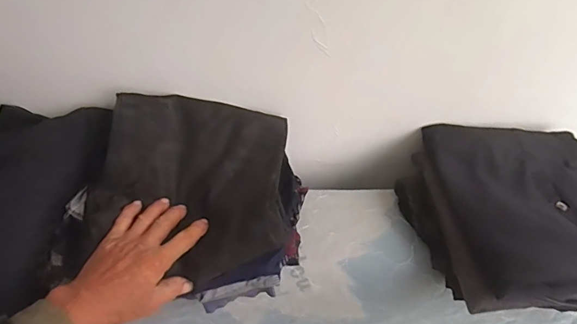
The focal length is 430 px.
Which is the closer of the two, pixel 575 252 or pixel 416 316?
pixel 575 252

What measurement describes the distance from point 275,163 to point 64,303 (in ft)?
0.882

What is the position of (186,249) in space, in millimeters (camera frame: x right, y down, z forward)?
(-117, 101, 497)

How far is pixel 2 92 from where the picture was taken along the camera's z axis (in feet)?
1.976

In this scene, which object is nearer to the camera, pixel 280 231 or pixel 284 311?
pixel 280 231

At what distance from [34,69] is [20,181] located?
6.36 inches

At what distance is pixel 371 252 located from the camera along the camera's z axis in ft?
1.984

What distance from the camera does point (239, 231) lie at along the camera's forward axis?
486 millimetres

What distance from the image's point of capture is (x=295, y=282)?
0.597m

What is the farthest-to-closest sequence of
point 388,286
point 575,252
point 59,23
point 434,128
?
point 434,128
point 388,286
point 59,23
point 575,252

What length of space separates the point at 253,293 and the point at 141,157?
227 mm

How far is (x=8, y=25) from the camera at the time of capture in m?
0.534

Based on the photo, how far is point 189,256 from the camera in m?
0.515

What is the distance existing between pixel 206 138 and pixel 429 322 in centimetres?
43.4

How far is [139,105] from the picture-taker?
544 mm

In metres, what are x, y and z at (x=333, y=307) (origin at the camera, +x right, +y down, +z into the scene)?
(0.066, 0.214, 0.632)

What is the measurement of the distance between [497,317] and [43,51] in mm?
757

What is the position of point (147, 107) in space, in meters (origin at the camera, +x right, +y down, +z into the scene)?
(-0.181, -0.069, 0.550)

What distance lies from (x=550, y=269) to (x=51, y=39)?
2.205ft

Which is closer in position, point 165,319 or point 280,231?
point 280,231

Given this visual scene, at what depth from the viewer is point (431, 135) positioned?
66.4cm

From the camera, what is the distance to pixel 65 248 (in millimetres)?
547

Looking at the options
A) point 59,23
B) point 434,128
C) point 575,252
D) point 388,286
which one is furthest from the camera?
point 434,128
